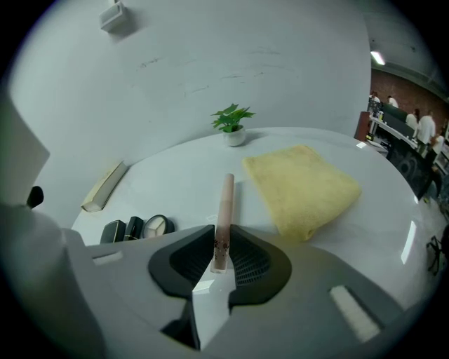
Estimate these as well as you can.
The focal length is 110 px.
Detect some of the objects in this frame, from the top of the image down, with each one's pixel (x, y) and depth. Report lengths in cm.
potted green plant: [229, 118], 22.6 cm
yellow towel: [302, 192], 12.2 cm
round compact powder: [158, 225], 13.4 cm

